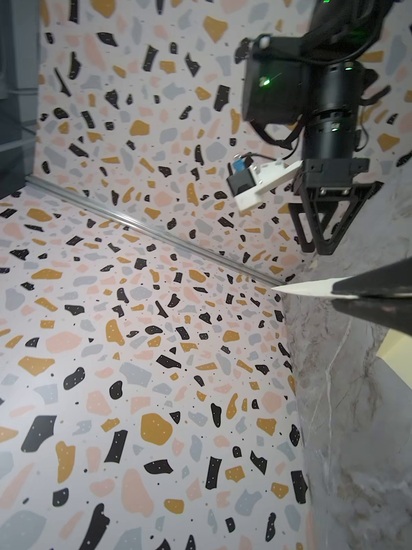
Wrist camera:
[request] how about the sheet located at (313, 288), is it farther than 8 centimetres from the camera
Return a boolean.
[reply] True
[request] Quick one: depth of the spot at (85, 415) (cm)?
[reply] 42.9 centimetres.
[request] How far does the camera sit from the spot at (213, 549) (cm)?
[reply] 34.9 centimetres.
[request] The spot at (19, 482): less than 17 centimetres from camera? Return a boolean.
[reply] False
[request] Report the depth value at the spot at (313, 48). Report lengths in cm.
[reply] 25.7 centimetres.
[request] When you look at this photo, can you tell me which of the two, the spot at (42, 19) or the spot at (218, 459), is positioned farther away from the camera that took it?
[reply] The spot at (42, 19).
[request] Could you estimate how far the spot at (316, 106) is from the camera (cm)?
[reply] 27.4 centimetres.
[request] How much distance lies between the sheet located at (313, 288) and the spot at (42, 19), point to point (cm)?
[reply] 93.0 centimetres.
